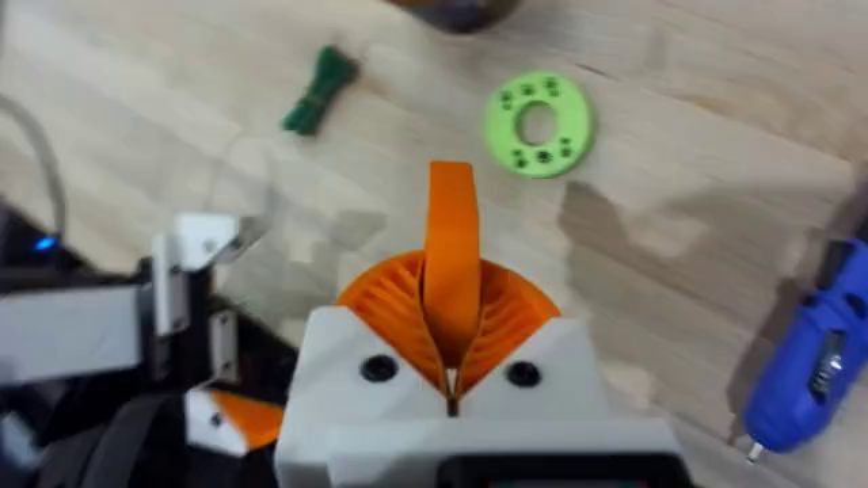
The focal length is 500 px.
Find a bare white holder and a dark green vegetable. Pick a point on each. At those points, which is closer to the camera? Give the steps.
Bare white holder: at (204, 244), depth ≈ 34.0 cm
Dark green vegetable: at (315, 92), depth ≈ 48.7 cm
Depths: 34.0 < 48.7
Closer to the camera: bare white holder
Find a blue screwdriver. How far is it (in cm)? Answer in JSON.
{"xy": [814, 354], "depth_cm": 32.8}
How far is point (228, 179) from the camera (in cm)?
56.3
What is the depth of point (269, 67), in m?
0.53
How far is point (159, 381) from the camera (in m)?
0.35
